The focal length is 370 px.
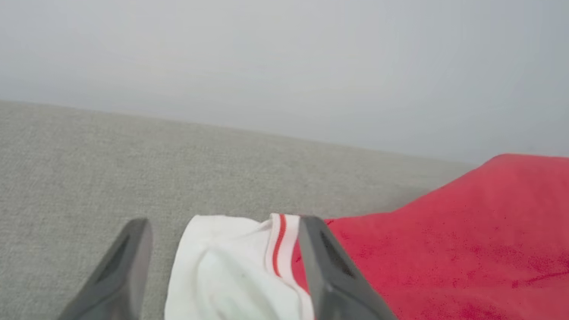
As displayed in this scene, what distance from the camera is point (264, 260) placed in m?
0.19

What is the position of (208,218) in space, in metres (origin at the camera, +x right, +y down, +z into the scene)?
(-0.045, 0.035, 0.216)

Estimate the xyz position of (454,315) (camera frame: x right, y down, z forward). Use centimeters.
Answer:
(8.4, 7.8, 19.6)

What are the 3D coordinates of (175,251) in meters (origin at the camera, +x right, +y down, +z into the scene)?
(-0.060, 0.050, 0.198)

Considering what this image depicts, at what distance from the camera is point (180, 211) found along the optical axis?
0.22 metres

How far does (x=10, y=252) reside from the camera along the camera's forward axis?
17.3cm

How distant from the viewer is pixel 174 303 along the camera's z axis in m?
0.17

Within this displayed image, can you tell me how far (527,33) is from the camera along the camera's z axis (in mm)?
506

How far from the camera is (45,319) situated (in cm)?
15.4

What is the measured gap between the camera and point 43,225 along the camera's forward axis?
0.621 ft

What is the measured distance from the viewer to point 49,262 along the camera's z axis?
17.5 cm

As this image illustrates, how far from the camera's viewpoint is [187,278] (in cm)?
18.3
